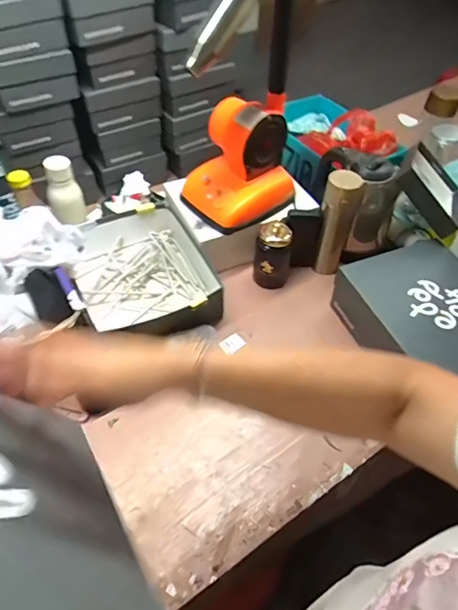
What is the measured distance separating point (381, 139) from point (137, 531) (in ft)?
3.244

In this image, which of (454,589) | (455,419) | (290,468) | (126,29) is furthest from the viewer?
(126,29)

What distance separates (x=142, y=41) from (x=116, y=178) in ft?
1.021

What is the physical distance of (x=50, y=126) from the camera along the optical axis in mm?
958

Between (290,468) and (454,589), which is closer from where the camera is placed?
(454,589)

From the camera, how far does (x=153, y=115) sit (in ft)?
3.508

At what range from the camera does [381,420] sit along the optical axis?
37.9 centimetres

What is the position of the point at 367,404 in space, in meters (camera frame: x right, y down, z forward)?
(0.118, 0.085, 0.377)

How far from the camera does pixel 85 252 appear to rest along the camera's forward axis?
1008mm

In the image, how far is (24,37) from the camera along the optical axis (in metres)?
0.827

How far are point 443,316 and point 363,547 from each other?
44.7cm

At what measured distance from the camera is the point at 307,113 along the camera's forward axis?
1257 millimetres

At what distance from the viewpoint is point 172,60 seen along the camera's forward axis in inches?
39.10

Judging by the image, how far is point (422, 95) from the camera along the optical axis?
131.9cm

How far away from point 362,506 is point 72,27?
1.057 m

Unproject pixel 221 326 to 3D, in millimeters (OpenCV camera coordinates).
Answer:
(-15, 45, 933)

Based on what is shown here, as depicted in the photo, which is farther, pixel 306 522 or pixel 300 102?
pixel 300 102

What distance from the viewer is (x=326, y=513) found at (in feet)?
2.667

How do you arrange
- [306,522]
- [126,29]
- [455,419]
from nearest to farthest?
[455,419]
[306,522]
[126,29]

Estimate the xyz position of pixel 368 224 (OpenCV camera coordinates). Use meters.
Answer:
(0.324, -0.186, 1.029)

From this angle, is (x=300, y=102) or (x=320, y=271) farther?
(x=300, y=102)

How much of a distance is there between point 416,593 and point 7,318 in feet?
2.392

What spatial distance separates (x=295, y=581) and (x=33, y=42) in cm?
112.8
